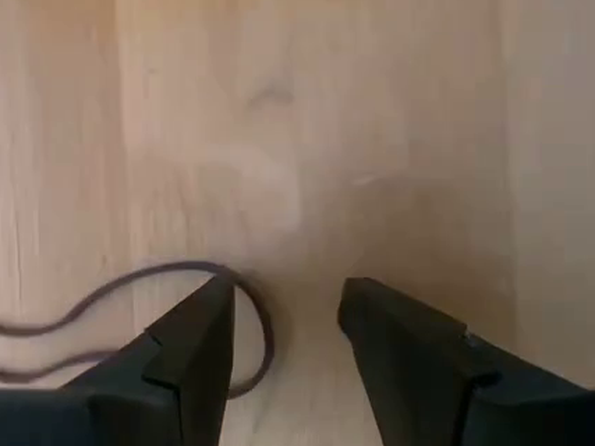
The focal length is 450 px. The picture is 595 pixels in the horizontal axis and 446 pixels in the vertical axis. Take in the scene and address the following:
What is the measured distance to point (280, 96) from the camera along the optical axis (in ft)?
0.340

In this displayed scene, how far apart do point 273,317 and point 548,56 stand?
79 mm

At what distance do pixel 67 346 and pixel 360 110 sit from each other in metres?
0.096

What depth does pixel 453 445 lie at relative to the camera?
66mm

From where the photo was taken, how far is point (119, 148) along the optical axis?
111 mm

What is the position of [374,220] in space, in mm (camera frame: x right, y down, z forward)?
(17, 0, 101)

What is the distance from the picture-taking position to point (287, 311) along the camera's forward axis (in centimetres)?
10.6

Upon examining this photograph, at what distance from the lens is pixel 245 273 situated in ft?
0.351

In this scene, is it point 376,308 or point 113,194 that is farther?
point 113,194

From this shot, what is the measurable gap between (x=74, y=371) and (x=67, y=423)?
96mm

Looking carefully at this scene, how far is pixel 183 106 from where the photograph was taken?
0.353 ft

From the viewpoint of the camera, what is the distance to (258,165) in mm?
105

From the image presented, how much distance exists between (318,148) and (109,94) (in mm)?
55

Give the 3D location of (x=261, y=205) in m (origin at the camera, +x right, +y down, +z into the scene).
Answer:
(-0.009, -0.004, 0.105)

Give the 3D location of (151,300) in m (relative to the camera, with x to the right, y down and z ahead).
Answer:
(-0.037, 0.020, 0.111)

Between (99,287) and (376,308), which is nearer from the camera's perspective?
(376,308)

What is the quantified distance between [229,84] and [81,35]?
43mm

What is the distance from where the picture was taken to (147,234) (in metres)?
0.111

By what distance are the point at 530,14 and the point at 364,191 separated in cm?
4.8

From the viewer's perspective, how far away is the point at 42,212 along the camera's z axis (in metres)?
0.116
